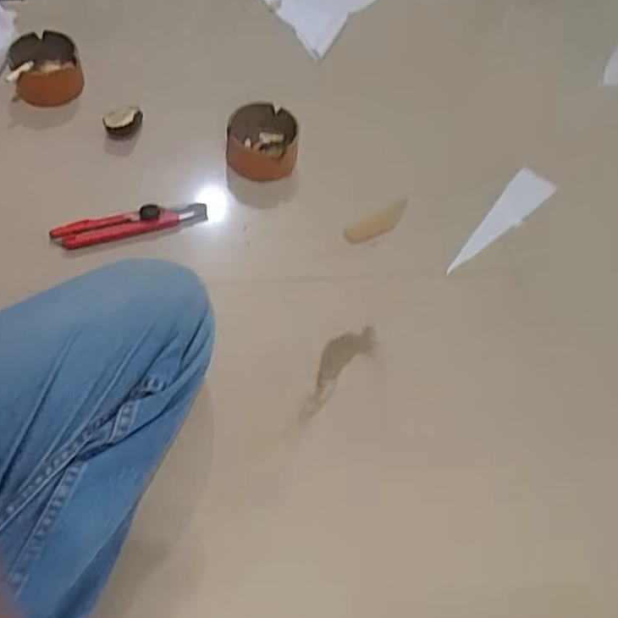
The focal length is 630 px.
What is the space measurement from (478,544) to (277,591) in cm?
19.1

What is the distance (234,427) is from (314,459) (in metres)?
0.08

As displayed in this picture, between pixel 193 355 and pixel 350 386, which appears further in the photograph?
pixel 350 386

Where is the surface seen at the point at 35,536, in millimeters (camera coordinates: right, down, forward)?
(-190, 157, 416)

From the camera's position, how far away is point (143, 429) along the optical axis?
0.46 meters

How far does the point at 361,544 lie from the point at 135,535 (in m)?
0.20

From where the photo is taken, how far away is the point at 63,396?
0.43 metres

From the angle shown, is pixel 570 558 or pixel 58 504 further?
pixel 570 558

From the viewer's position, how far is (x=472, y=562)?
1.931ft

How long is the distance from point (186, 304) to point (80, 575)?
0.21 m

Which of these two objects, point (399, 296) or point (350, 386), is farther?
point (399, 296)

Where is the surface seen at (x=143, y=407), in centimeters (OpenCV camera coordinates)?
(-12.6, 7.4, 45.9)

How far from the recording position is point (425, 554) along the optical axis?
582mm

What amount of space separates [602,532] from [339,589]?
0.806 feet

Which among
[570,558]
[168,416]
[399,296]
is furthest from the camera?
[399,296]

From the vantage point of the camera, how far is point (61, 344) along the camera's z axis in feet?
1.45

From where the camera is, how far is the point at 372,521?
582mm

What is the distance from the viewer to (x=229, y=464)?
558mm

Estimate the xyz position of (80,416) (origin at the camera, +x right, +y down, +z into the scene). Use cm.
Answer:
(-16.7, 7.8, 43.7)

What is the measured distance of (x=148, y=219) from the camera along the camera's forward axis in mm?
662

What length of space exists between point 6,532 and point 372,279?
424mm

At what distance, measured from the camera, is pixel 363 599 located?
55.4 centimetres

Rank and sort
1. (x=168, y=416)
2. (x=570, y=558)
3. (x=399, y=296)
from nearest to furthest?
1. (x=168, y=416)
2. (x=570, y=558)
3. (x=399, y=296)
